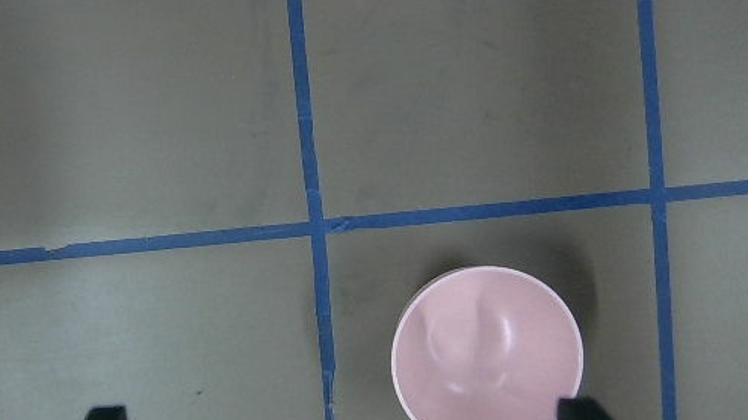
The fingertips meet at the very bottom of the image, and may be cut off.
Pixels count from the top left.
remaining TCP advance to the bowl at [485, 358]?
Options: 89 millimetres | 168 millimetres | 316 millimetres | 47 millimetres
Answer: 316 millimetres
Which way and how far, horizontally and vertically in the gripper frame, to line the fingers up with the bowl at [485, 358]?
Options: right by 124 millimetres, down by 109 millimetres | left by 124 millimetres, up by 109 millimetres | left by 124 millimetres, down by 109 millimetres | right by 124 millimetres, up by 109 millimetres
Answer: right by 124 millimetres, down by 109 millimetres
